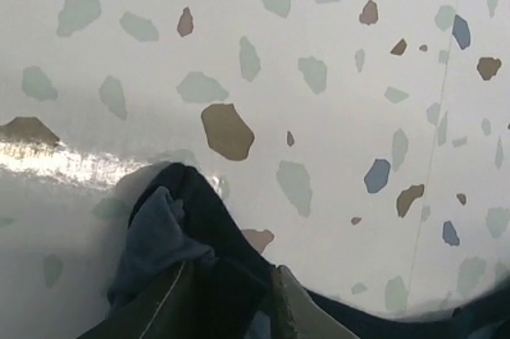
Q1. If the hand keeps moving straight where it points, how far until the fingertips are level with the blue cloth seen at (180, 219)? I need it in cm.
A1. 1.0

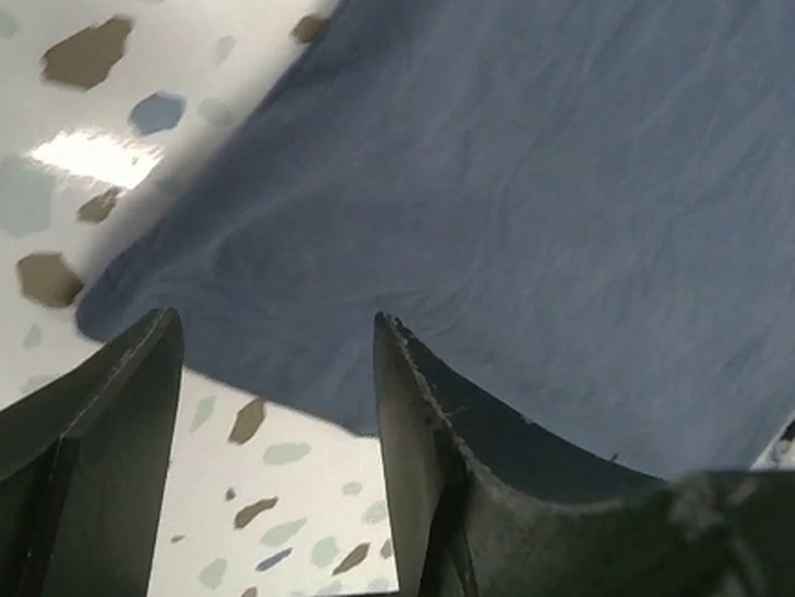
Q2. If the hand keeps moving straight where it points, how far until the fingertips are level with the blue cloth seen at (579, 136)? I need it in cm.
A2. 13.3

